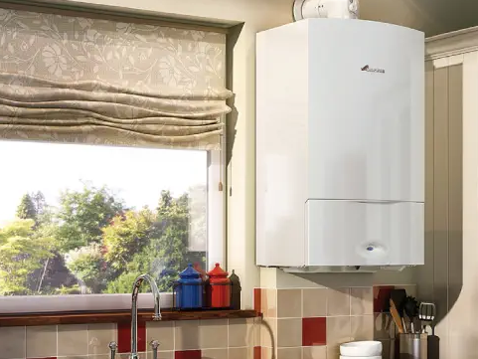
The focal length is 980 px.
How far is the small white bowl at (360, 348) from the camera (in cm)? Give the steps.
Edge pixels: (339, 349), (382, 348)
Actual span ~ 16.7 cm
Span in pixels = sqrt((382 - 339)**2 + (349 - 348)**2) = 43 px
Depth = focal length * actual span / span in pixels = 980 * 16.7 / 43 = 380.6 cm
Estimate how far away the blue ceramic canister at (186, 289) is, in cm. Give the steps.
Edge pixels: (189, 263), (189, 310)
Actual span ~ 18.0 cm
Span in pixels = 310 - 263 = 47 px
Depth = focal length * actual span / span in pixels = 980 * 18.0 / 47 = 375.3 cm
